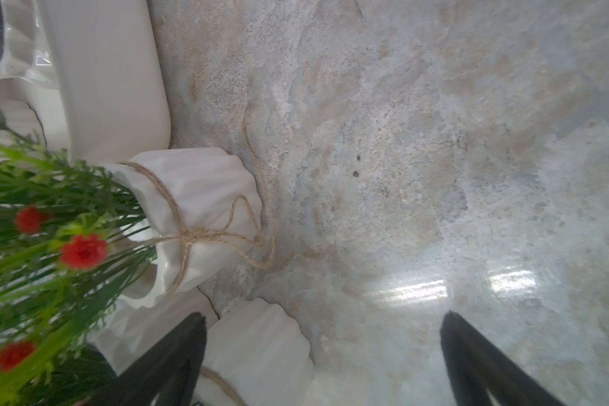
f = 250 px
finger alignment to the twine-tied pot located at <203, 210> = 0.081 meters left, 0.003 meters up.
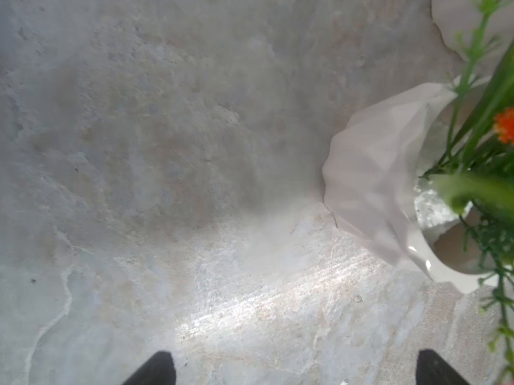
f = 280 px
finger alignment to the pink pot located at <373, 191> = 0.035 meters right, 0.035 meters up.
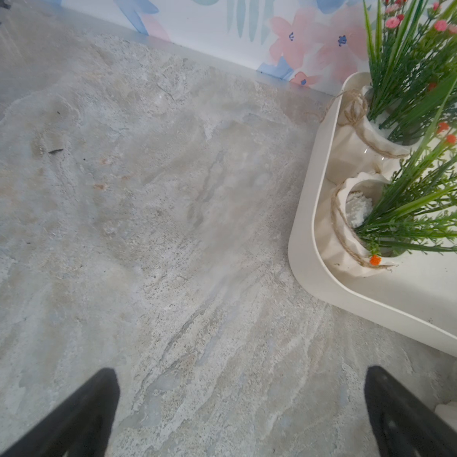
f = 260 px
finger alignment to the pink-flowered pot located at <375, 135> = 0.135 meters right, 0.053 meters up.
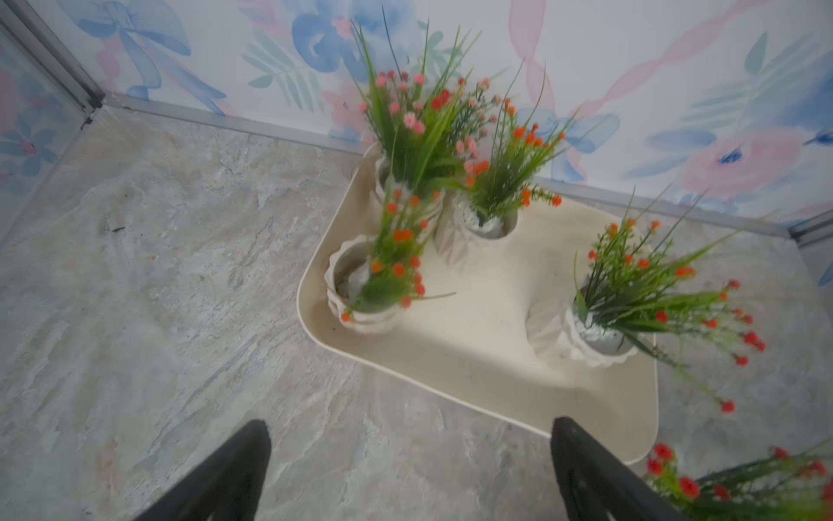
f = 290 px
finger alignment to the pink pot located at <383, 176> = 0.032 meters left, 0.021 meters up.
